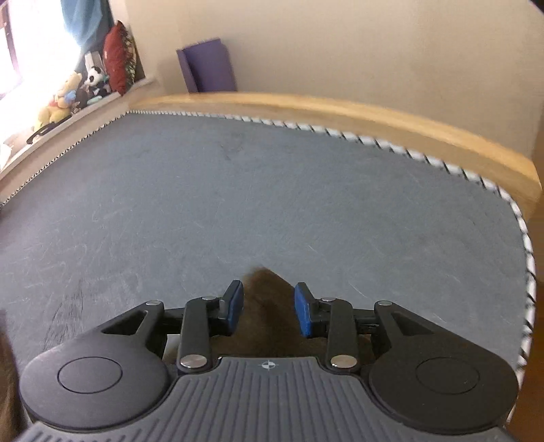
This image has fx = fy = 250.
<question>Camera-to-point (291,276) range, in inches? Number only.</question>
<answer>10.0</answer>
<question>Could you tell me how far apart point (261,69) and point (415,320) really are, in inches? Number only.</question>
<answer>38.6</answer>
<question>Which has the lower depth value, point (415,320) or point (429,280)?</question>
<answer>point (415,320)</answer>
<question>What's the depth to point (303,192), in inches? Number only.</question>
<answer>13.5</answer>
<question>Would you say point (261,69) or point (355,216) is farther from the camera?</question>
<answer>point (261,69)</answer>
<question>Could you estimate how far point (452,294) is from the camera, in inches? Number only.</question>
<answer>7.8</answer>
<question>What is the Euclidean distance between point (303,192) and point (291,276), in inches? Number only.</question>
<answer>5.3</answer>
